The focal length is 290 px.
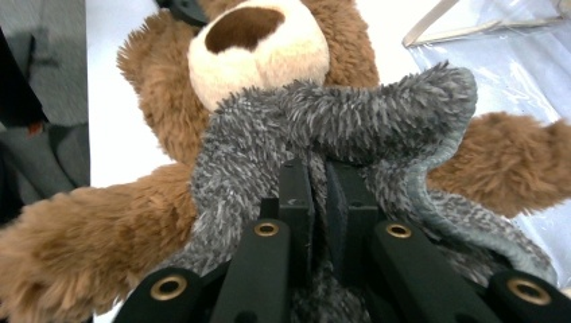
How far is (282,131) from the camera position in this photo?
0.364 ft

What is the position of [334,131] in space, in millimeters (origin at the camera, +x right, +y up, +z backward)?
(17, 10, -98)

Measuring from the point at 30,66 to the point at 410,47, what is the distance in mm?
1399

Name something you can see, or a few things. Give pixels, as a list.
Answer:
- snout (263,47)

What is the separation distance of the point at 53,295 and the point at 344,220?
11.9cm

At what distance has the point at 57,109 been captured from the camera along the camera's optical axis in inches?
40.60

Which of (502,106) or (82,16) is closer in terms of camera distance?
(502,106)

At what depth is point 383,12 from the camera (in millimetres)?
312

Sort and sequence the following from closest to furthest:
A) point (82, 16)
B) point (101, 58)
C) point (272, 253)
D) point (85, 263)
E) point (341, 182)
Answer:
point (272, 253) → point (341, 182) → point (85, 263) → point (101, 58) → point (82, 16)

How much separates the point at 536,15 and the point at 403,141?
1.229ft

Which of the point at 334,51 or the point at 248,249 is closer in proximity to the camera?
the point at 248,249

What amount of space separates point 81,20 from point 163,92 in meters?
1.47

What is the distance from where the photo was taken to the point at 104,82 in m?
0.25

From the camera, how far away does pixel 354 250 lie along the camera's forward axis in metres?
0.07

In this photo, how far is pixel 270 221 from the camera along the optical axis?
73 mm

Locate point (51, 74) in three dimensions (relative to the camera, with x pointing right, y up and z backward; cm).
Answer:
(-88.7, 33.5, -110.5)

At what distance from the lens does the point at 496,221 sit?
0.08 meters

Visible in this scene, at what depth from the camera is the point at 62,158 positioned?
13.19 inches
